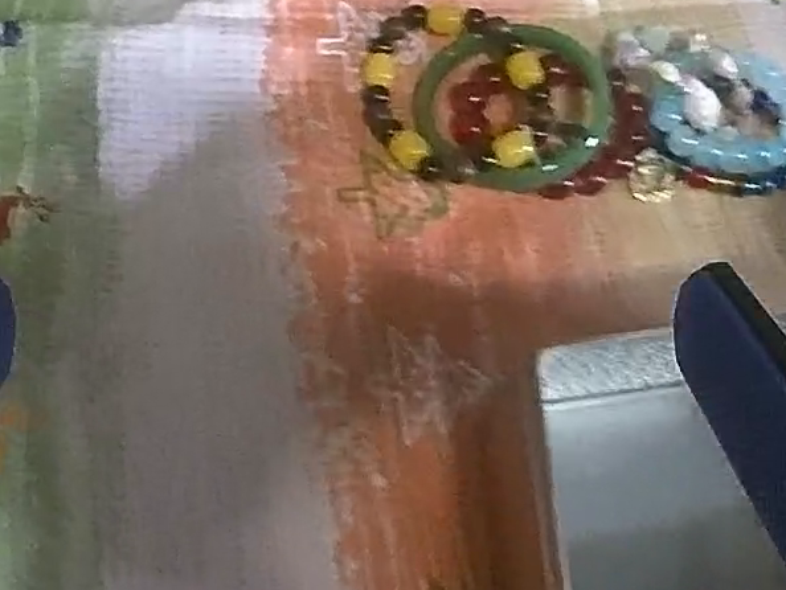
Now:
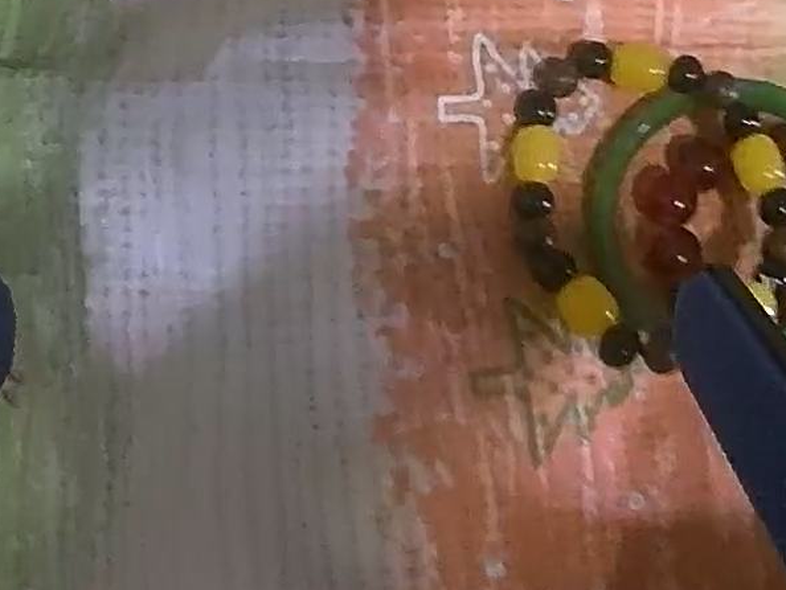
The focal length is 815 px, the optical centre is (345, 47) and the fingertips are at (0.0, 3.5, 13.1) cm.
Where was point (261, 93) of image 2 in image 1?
[208, 33]
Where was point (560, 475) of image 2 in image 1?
[398, 251]
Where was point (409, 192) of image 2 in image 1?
[300, 94]
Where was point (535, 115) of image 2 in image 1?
[379, 48]
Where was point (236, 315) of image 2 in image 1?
[191, 161]
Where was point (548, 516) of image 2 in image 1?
[391, 273]
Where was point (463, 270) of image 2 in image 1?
[334, 135]
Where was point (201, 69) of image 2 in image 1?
[172, 19]
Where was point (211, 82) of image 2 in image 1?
[177, 27]
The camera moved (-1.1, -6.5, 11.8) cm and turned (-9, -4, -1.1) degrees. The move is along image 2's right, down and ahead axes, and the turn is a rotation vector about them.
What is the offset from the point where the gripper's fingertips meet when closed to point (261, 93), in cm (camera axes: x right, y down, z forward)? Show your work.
Match in image 1: (208, 33)
Lens distortion: small
Without the rotation = (208, 33) rotated by (9, 4, 1.1) degrees = (266, -98)
Disparity in y = -98 − 93 = -191 px
Pixels from centre = -98 − 47 = -145 px
Depth = (focal length × move down − pixels from centre × move ahead) / disparity = (815 × (-6.5) − (-145) × 11.8) / (-191) = (-5297.5 − (-1711)) / (-191) = -3586.5 / (-191) = 18.8 cm
Right of the camera = (x − centre x) × depth / focal length = (261 − 345) × 18.8 / 815 = -1.9 cm
Down from the camera = (y − centre y) × depth / focal length = (93 − 47) × 18.8 / 815 = 1.1 cm
From the fingertips = (right, down, depth) − fingertips = (-1.9, 1.1, 18.8) − (0.0, 3.5, 13.1) = (-1.9, -2.4, 5.7) cm
Would the fingertips close on that exact spot? no
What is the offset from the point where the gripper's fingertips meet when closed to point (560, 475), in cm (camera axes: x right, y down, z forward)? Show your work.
Match in image 1: (398, 251)
Lens distortion: too large to triangulate
Depth by eye ≈ 15.4 cm
Right of the camera ≈ 4.6 cm
Down from the camera ≈ 9.2 cm
From the fingertips = (right, down, depth) − fingertips = (4.6, 9.2, 15.4) − (0.0, 3.5, 13.1) = (4.6, 5.7, 2.3) cm
Would the fingertips close on that exact spot? no
